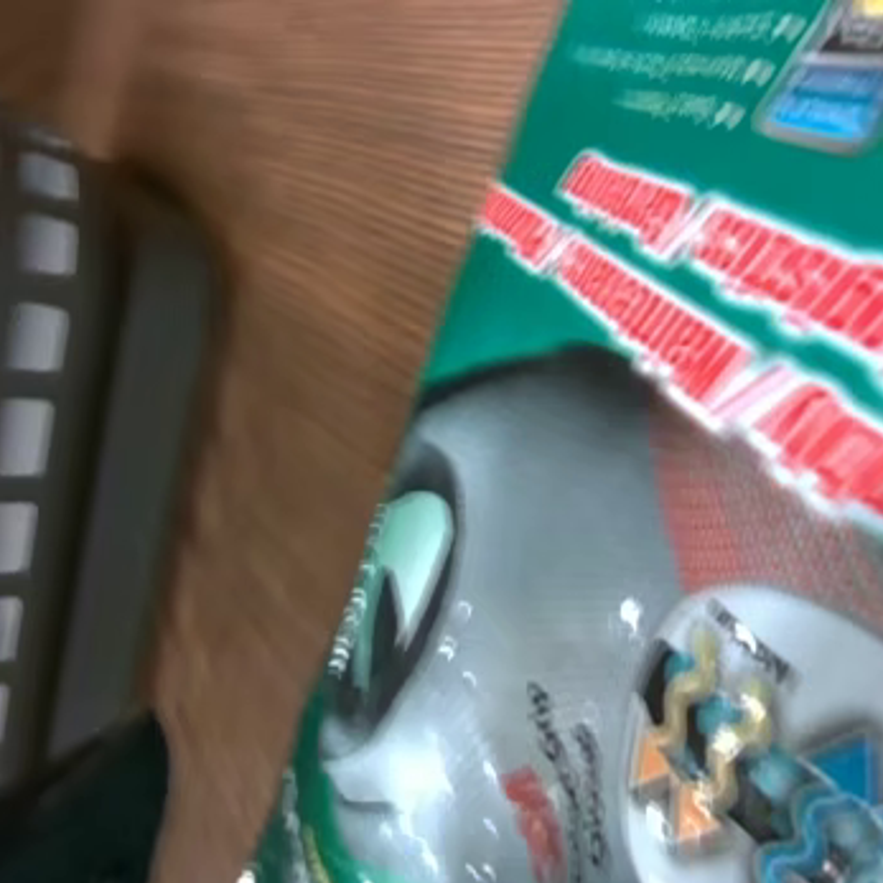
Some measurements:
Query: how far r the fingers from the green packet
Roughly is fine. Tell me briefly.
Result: 43 millimeters, roughly.
